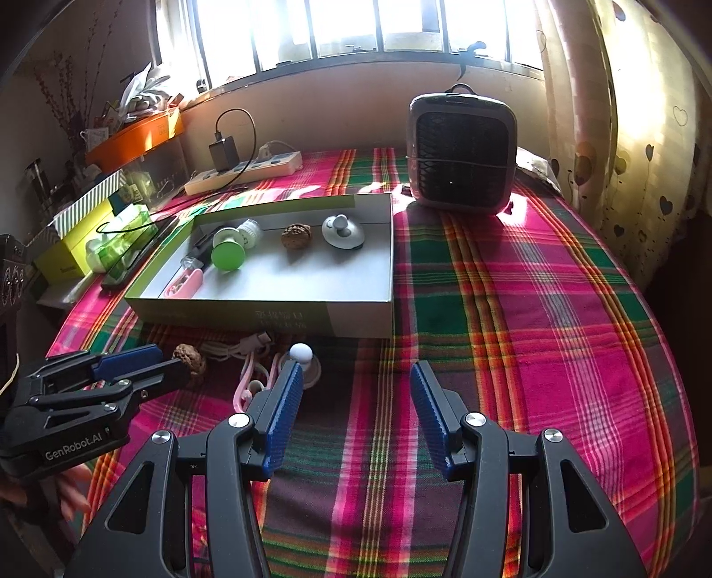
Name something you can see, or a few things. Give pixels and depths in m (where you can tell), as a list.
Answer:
- walnut (189, 358): 0.153 m
- white knob (303, 356)
- box (267, 318): 0.176 m

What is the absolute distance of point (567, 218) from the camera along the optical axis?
10.67 inches

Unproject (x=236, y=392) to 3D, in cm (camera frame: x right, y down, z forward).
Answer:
(-6.8, 5.4, 14.1)

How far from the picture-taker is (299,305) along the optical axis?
163 mm

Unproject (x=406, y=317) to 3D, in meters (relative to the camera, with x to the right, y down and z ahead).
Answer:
(0.037, 0.013, 0.189)

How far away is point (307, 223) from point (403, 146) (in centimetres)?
36.3

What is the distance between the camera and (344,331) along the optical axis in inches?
6.94

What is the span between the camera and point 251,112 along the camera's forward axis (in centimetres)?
49.6

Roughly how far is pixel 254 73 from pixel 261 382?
66.0 cm

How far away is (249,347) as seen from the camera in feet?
0.558

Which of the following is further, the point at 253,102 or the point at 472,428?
the point at 253,102

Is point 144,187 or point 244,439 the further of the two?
point 144,187

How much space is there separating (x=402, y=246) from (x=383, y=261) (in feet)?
0.100

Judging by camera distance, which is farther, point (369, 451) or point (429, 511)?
point (369, 451)

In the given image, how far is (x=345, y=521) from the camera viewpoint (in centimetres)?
10.1

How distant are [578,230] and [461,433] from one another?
1.084ft

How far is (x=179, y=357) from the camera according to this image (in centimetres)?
15.2

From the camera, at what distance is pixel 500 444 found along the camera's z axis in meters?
0.063
